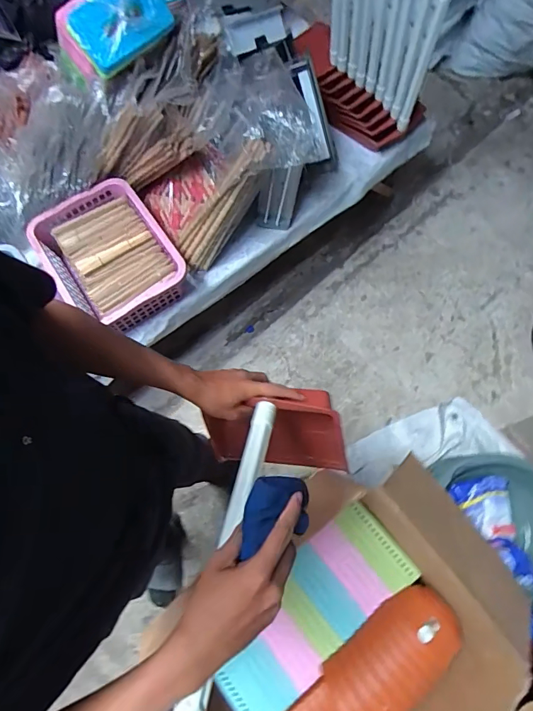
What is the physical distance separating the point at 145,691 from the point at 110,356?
0.342 m

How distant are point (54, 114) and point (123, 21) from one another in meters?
0.275

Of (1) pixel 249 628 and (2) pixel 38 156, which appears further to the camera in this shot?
(2) pixel 38 156

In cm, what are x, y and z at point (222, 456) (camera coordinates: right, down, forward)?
(-9.5, 21.5, 90.7)

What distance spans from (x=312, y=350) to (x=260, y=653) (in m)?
0.955

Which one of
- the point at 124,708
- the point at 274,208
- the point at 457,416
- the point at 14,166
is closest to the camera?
the point at 124,708

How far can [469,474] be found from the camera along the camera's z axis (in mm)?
1176

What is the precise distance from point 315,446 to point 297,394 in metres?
0.186

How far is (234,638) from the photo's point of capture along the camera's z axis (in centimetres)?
39.6

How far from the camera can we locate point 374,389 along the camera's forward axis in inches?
61.65

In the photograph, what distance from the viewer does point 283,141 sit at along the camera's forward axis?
1.036 m

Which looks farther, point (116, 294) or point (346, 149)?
point (346, 149)

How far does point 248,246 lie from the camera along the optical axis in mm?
1268

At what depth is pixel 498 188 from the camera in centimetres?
177.2

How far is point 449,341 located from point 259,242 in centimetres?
82.6

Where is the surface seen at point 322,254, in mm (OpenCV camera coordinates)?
(233, -415, 1747)

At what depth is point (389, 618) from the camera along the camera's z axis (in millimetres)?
1079

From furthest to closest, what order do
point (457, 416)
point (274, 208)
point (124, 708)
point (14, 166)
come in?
point (457, 416) → point (274, 208) → point (14, 166) → point (124, 708)

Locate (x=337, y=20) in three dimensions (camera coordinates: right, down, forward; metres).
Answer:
(0.307, -1.452, 1.836)

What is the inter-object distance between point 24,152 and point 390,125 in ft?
3.403

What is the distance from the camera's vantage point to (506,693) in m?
0.851

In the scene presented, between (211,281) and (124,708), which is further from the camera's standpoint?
(211,281)

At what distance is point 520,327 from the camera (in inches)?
62.79
